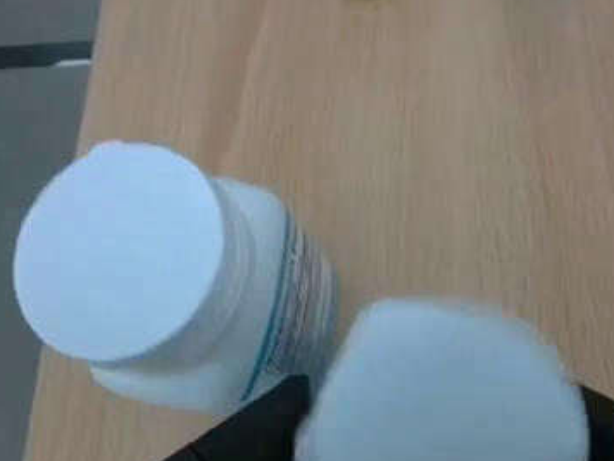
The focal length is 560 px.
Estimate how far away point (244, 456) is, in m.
0.071
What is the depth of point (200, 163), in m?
0.192
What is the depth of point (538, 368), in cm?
8.0
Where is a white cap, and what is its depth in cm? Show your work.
Pixel: (125, 233)
Endpoints: (56, 349), (184, 157)
Apparent size = sqrt((184 - 56)^2 + (349 - 157)^2) = 231 px
Actual size ≈ 3.9 cm
Depth = focal length * actual size / apparent size = 560 * 3.9 / 231 = 9.5 cm
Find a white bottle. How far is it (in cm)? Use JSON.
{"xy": [442, 446], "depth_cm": 7.6}
